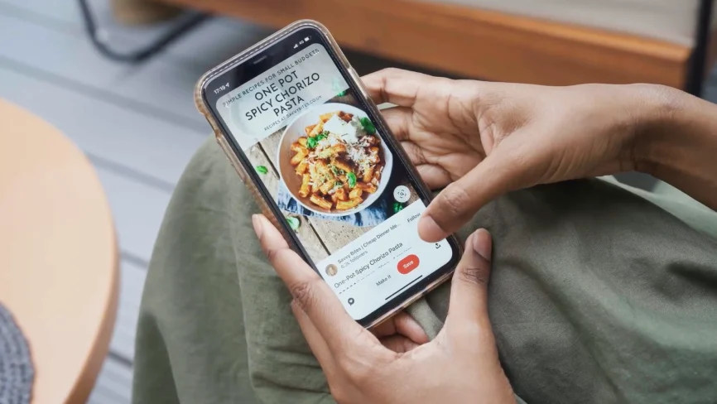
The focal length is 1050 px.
Please tell me the depth of the smartphone as seen from the camera. In cm, please. Roughly is fine. Just the number.
50
Give me the depth of the point at (185, 194). In cm, please. Roughly is fine. Just the number.
51
distance from the point at (472, 102) to the smartphone at pixel (327, 169) in cm? Roughly is fine. Just the number.
8
How much distance separates the camera from the point at (472, 102) in cm? Roughly is fine. Just the number.
47
Not the pixel distance, the real one: how far is the point at (630, 160) from the point at (462, 310) in cm? Roughly is fine. Just the number.
10
Tell me how far into the scene the point at (630, 160) sits, measured from the camera. In cm, please. Roughly is fine. Just the number.
46
How far away from the viewer does the point at (462, 310) sit in cm? Roughly is fine. Just the number.
45
